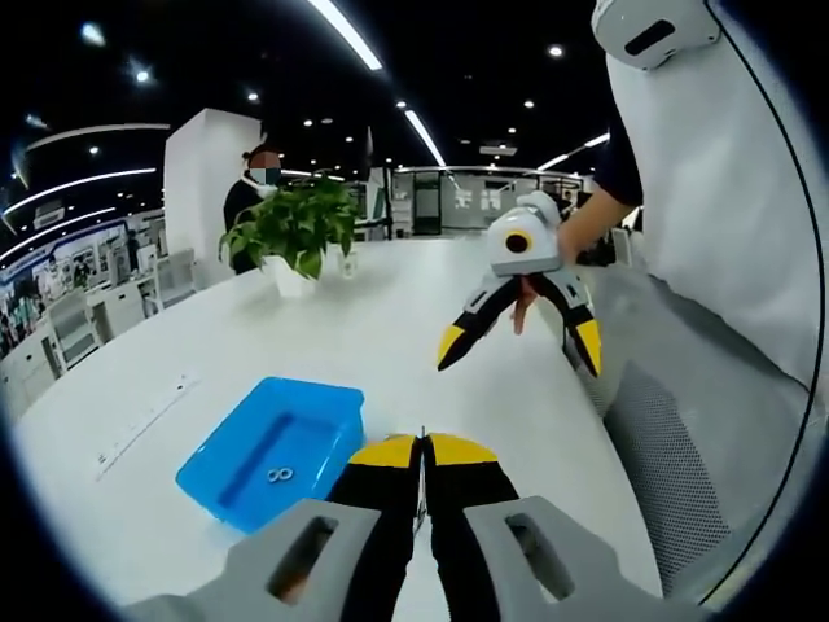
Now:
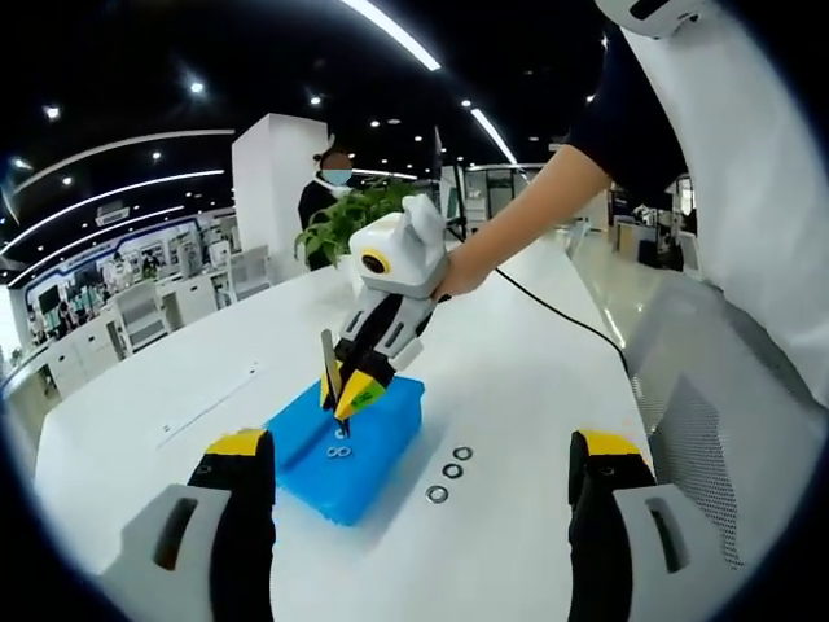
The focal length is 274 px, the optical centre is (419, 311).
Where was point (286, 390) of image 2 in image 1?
[217, 406]
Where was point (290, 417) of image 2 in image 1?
[224, 438]
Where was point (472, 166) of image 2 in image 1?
[400, 168]
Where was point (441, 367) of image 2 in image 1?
[374, 373]
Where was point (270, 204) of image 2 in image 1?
[197, 204]
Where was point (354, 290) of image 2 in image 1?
[281, 293]
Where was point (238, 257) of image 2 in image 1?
[165, 262]
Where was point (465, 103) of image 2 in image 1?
[400, 104]
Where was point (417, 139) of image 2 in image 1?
[348, 139]
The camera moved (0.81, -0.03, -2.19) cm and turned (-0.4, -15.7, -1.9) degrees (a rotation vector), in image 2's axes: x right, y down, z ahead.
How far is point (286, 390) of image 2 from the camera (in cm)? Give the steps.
In image 1: (217, 406)
Lens distortion: too large to triangulate
Depth ≈ 36.3 cm
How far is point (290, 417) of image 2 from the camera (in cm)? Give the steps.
In image 1: (224, 438)
Lens distortion: too large to triangulate
Depth ≈ 25.0 cm
